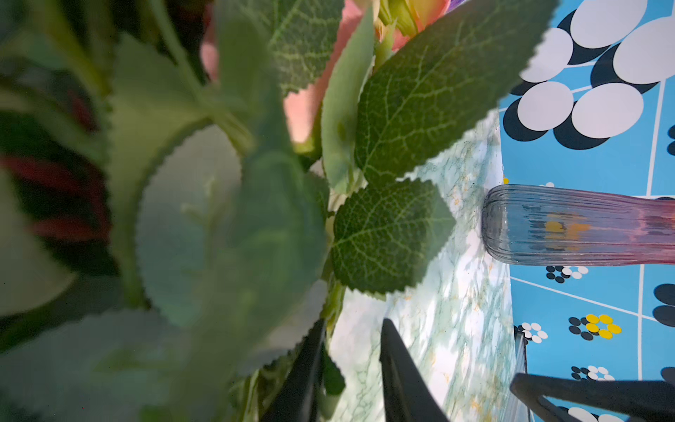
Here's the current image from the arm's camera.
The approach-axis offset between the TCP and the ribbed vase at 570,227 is 0.16 m.
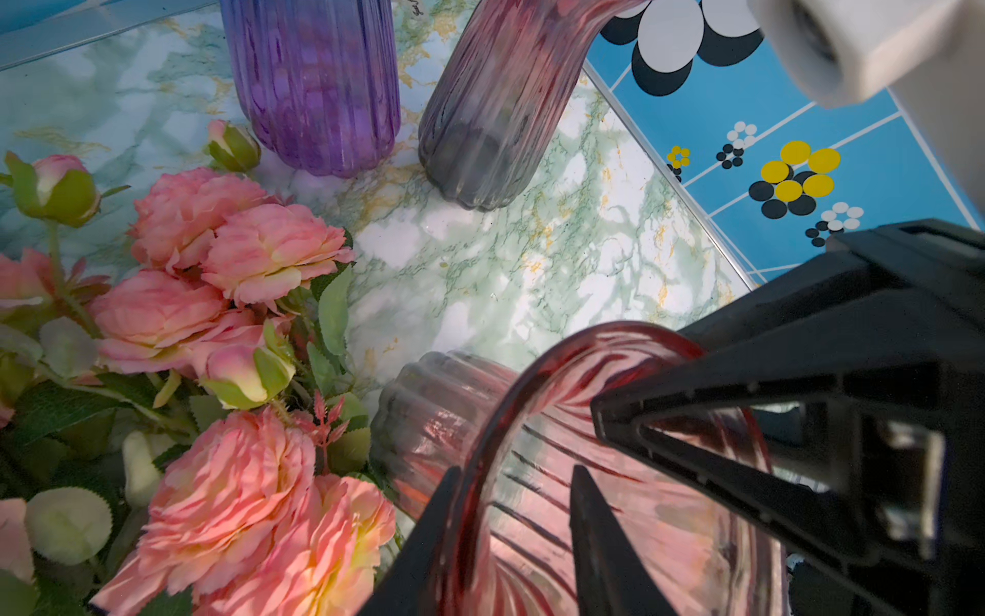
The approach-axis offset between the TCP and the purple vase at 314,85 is 0.17 m.
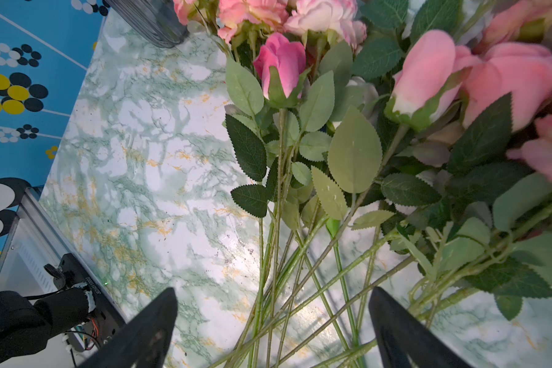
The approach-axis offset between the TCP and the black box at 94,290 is 0.19 m.
